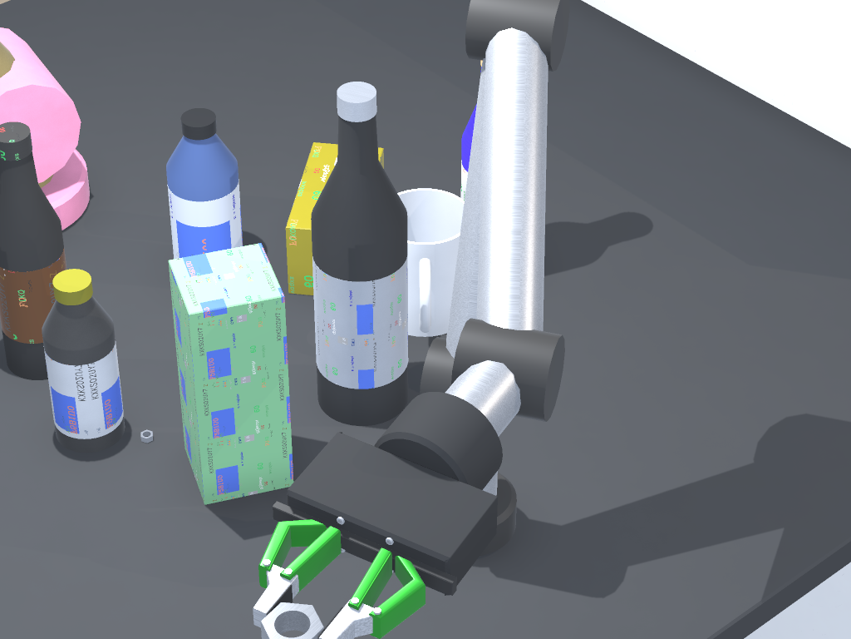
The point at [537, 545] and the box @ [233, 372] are 27 centimetres apart.
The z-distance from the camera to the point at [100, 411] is 179 centimetres.
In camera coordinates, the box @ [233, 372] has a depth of 169 centimetres.
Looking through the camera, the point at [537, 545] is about 173 centimetres away.
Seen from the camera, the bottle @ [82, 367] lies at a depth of 176 centimetres.
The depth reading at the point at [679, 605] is 168 centimetres.
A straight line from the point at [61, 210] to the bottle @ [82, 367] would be 31 centimetres long.
